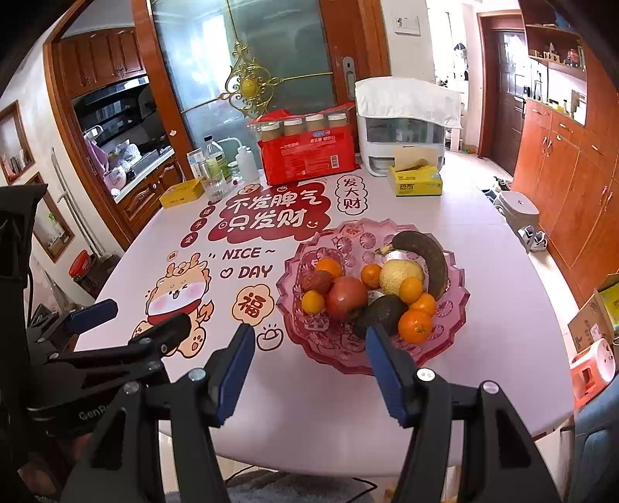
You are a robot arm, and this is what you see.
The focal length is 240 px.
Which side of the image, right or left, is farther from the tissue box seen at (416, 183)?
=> Left
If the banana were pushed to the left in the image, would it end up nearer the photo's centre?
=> Yes
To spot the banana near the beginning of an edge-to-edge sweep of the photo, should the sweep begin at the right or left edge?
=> Right
